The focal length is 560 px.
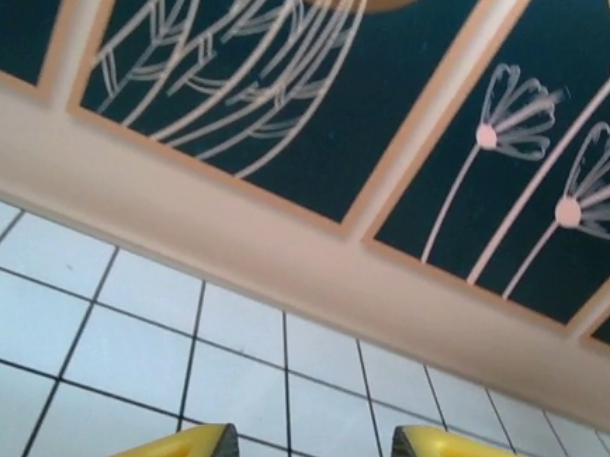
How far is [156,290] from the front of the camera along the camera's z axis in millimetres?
567

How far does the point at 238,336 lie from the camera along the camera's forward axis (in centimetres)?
57.0

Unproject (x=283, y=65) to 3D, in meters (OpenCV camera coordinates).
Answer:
(-0.022, -0.162, 0.559)

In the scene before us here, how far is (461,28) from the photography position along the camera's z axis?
55.1cm

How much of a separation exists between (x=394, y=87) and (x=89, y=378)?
1.303ft

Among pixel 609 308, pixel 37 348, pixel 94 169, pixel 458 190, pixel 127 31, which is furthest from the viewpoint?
pixel 609 308

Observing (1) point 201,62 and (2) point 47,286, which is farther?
(1) point 201,62

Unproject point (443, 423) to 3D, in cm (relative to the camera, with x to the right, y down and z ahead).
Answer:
(15.6, 22.0, 61.7)

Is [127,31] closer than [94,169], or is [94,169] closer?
[127,31]

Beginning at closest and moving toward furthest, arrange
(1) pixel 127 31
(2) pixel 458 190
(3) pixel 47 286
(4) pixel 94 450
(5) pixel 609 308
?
1. (4) pixel 94 450
2. (3) pixel 47 286
3. (1) pixel 127 31
4. (2) pixel 458 190
5. (5) pixel 609 308

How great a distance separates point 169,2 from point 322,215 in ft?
0.89

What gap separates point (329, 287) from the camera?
26.96 inches

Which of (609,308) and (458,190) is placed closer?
(458,190)

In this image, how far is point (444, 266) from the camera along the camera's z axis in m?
0.68

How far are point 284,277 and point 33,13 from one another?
14.90 inches

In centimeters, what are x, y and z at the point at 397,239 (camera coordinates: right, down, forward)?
(10.9, 1.4, 66.1)

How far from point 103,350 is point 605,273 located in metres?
0.60

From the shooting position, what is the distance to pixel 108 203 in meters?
0.61

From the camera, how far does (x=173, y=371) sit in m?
0.49

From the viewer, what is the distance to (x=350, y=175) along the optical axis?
618 mm

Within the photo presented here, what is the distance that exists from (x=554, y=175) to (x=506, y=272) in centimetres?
13.4

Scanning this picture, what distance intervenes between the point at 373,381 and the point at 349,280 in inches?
5.01

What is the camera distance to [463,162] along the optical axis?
0.62 m
